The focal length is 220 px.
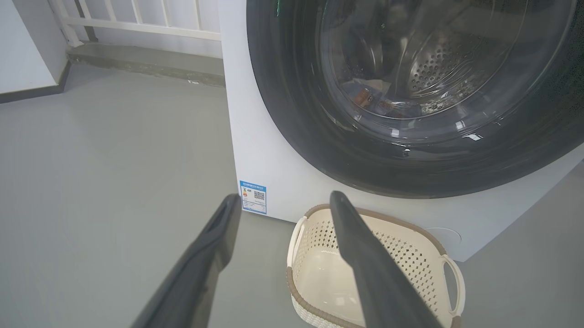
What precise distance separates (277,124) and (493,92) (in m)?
0.310

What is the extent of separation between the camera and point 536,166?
285 mm

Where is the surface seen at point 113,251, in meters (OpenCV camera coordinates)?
(-0.417, 0.216, 0.506)

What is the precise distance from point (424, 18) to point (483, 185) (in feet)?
0.816

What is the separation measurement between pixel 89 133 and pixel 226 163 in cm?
58.2

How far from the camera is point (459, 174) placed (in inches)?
12.92

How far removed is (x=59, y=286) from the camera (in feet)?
1.438

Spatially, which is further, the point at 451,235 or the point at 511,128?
the point at 451,235

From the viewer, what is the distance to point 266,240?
1.806 ft

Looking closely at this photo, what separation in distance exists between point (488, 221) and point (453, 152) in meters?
0.214

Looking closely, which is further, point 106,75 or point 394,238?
point 106,75

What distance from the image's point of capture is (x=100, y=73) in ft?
4.066

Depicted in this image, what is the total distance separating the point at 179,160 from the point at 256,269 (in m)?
0.465

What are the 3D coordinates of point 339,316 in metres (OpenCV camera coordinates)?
(0.094, 0.314, 0.436)

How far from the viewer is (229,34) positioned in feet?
1.022

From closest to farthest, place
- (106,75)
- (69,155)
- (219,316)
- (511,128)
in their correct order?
(511,128) < (219,316) < (69,155) < (106,75)

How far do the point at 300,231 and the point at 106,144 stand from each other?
2.625 ft

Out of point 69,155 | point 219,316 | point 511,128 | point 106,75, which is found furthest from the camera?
point 106,75

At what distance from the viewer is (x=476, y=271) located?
0.511 m

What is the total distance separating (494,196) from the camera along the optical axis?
38.1 centimetres

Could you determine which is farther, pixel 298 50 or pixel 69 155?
pixel 69 155

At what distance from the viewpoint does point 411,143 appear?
0.351 metres

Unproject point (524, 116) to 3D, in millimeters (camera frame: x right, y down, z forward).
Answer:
(298, -55, 274)
